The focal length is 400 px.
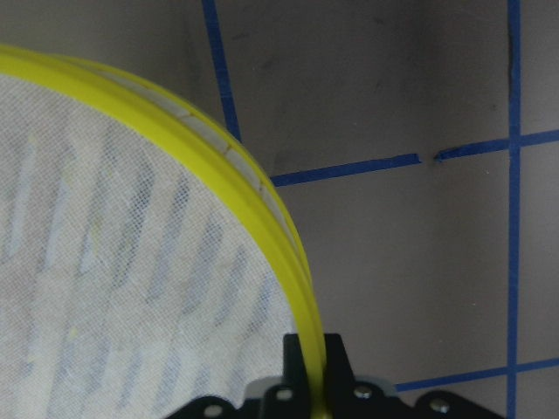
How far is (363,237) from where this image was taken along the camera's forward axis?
0.37 metres

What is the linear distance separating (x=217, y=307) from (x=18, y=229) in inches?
3.09

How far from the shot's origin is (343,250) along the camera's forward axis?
14.68 inches

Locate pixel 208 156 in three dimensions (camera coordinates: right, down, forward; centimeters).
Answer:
(-2.0, -1.3, 10.7)

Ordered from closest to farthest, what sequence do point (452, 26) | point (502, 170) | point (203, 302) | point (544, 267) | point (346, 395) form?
point (346, 395) < point (203, 302) < point (452, 26) < point (502, 170) < point (544, 267)

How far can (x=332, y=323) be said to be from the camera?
395 millimetres

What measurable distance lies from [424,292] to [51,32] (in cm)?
39.1

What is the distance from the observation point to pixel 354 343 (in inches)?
15.87

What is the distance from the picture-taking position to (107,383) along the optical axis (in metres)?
0.17

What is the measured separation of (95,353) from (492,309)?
36.8 cm

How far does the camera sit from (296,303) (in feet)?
0.40

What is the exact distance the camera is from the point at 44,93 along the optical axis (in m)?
0.13

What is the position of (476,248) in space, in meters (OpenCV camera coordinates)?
(0.179, 0.039, 0.377)

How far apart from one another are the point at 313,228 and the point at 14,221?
0.827 feet

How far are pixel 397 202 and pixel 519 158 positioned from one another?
4.41 inches

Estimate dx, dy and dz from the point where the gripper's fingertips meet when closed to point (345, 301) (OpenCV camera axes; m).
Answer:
(0.048, 0.031, 0.229)

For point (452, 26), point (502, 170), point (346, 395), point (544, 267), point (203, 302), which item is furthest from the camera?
point (544, 267)

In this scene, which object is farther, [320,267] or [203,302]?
[320,267]

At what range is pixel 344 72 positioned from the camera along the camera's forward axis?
1.074 feet

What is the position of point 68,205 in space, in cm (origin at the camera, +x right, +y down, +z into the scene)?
(-7.8, 0.0, 14.5)

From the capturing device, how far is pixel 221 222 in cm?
14.4

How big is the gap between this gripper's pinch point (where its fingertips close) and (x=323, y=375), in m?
0.03

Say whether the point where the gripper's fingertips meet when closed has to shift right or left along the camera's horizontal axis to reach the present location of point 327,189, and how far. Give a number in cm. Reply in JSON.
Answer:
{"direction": "right", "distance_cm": 2.7}

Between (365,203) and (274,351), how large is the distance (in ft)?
0.74

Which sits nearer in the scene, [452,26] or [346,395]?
[346,395]

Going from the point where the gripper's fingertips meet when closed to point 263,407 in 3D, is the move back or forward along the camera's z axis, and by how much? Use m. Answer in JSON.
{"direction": "back", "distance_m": 0.052}

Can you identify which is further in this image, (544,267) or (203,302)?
(544,267)
